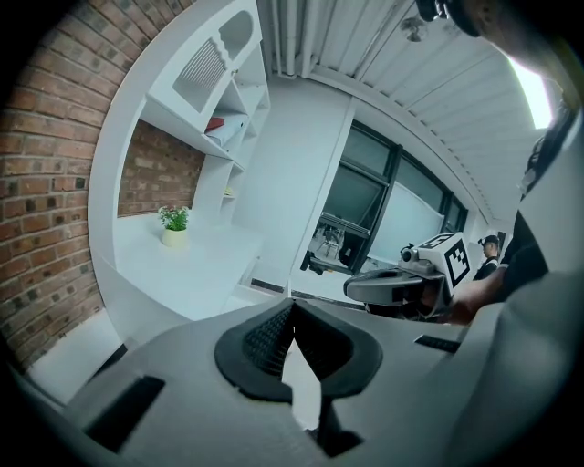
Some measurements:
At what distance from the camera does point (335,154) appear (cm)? I'd say 140.0 centimeters.
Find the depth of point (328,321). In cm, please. Approximately 6.7 centimeters.
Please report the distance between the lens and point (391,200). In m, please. Somewhere near 1.796 meters.
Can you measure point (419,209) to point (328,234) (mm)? 1729 millimeters
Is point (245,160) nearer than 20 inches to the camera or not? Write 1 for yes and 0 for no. 0
